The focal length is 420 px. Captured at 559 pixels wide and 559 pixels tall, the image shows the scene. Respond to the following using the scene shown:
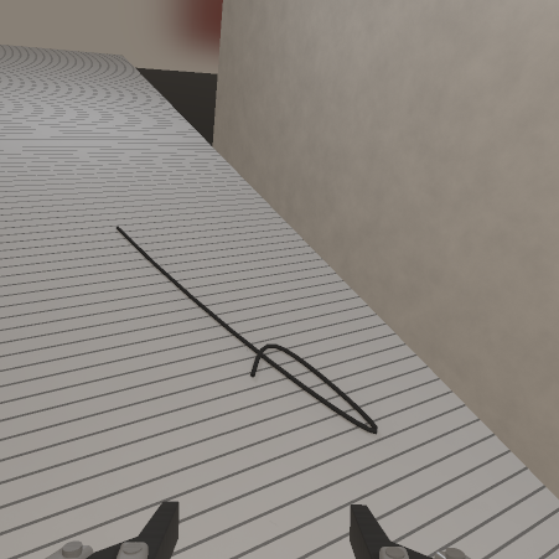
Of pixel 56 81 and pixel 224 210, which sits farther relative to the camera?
pixel 56 81

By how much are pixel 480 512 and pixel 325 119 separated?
93.0 centimetres

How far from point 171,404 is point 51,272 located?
0.212m

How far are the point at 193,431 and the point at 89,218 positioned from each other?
33.8 cm

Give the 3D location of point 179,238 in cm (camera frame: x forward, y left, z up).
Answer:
(51.8, 12.5, 5.0)

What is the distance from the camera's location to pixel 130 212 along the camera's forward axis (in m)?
0.551

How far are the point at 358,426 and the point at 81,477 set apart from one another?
0.205 meters

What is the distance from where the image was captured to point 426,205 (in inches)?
31.59

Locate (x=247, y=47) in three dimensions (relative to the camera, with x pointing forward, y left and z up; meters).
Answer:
(1.330, 0.101, 0.717)

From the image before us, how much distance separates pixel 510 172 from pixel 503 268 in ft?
0.485

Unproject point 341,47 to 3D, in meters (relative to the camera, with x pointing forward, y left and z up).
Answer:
(0.952, -0.136, 0.511)

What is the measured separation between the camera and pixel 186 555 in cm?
23.4

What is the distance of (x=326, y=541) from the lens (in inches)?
10.04

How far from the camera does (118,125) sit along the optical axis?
0.817 m

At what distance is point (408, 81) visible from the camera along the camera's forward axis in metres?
0.803

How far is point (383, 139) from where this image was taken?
2.879 feet

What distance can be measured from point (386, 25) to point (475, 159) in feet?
1.111

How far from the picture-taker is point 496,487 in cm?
30.8

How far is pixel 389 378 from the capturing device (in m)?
0.382
